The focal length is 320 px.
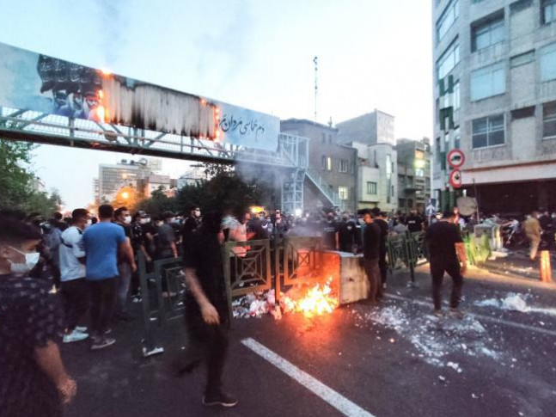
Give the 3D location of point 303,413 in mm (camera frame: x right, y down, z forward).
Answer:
(227, 1810, 2864)

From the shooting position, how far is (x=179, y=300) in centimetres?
456

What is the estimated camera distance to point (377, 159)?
40.7 metres

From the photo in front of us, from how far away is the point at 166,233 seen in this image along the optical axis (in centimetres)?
699

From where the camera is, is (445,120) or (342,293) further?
(445,120)

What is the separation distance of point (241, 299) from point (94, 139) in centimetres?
1123

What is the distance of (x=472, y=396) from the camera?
312cm

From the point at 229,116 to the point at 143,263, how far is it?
580 inches

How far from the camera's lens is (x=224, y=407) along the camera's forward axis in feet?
9.68

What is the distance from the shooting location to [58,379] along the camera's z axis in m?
1.48

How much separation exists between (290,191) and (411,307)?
17.4 m

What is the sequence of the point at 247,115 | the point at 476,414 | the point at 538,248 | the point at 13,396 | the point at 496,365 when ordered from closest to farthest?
the point at 13,396, the point at 476,414, the point at 496,365, the point at 538,248, the point at 247,115

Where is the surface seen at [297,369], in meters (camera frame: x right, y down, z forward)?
(0.22, 1.82, 3.67)

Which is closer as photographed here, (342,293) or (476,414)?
(476,414)

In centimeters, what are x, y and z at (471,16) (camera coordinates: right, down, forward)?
(1233, -1223, 2069)

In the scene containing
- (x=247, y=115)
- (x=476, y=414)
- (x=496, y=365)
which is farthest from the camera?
(x=247, y=115)

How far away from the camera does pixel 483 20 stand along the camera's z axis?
66.3 ft

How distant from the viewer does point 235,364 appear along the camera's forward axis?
3.81 metres

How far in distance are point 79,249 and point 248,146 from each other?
14.4 m

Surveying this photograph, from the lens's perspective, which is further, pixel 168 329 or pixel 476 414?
pixel 168 329

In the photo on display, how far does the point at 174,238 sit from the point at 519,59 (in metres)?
21.9

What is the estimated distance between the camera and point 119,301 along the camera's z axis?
5602 millimetres

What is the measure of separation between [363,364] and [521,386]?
1554 mm
